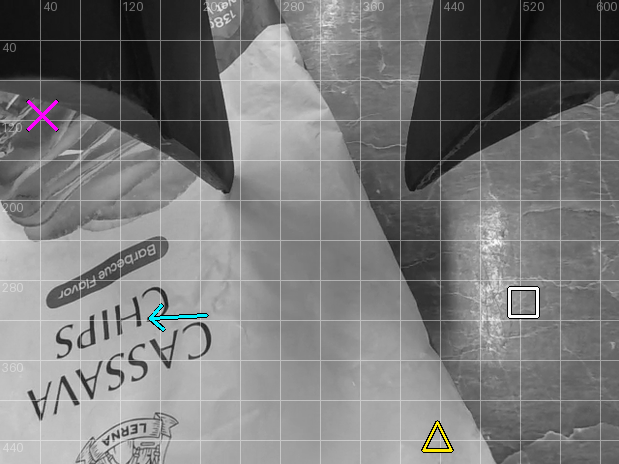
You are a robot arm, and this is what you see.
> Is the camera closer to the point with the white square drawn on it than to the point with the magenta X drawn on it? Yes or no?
Yes
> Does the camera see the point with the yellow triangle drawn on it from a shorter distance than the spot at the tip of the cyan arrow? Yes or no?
Yes
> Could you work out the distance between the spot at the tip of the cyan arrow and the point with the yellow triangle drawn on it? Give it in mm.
94mm
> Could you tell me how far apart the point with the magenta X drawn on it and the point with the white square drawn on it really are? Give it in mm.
208mm
